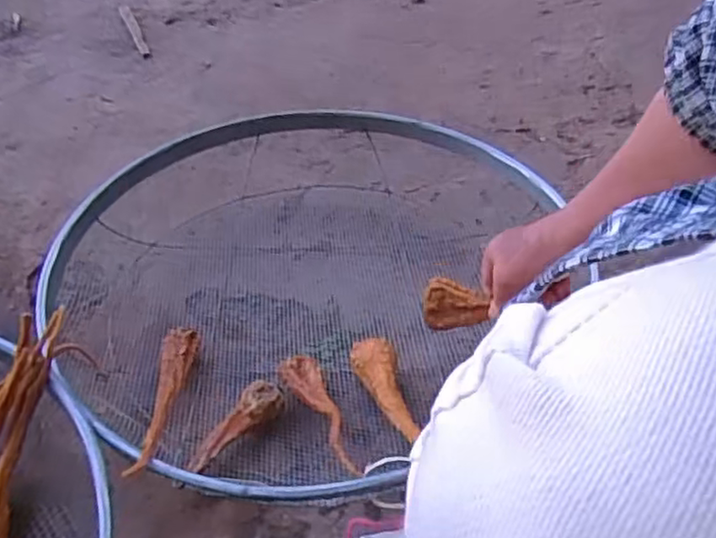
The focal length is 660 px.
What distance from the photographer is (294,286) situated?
736 millimetres

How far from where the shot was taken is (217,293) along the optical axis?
0.733 meters

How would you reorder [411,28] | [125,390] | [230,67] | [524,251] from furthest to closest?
[411,28] > [230,67] > [125,390] > [524,251]

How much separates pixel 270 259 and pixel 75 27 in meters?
0.809

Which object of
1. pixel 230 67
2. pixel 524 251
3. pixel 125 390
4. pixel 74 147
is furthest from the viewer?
pixel 230 67

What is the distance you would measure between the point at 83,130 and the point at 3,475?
0.654 metres

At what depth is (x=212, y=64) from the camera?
1.159 meters

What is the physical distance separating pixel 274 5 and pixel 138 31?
0.958 ft

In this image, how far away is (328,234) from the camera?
815 mm

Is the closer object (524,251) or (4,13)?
(524,251)

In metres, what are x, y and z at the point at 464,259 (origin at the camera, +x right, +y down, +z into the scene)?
(0.126, -0.011, 0.780)

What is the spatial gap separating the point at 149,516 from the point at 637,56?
1109 millimetres

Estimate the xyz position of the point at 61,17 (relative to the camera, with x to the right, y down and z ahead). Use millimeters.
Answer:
(-596, -505, 1329)

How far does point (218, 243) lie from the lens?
2.595ft

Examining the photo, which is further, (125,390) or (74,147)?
(74,147)

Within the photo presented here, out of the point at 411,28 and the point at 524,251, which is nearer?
the point at 524,251

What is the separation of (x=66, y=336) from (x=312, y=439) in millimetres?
282

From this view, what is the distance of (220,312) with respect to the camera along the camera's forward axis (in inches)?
28.11

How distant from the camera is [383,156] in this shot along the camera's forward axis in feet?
3.137

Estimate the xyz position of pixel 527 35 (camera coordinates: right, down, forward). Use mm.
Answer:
(327, -448, 1274)

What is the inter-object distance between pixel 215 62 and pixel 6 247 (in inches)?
20.91

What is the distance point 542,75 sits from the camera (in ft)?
3.821

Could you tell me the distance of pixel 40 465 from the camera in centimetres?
55.8
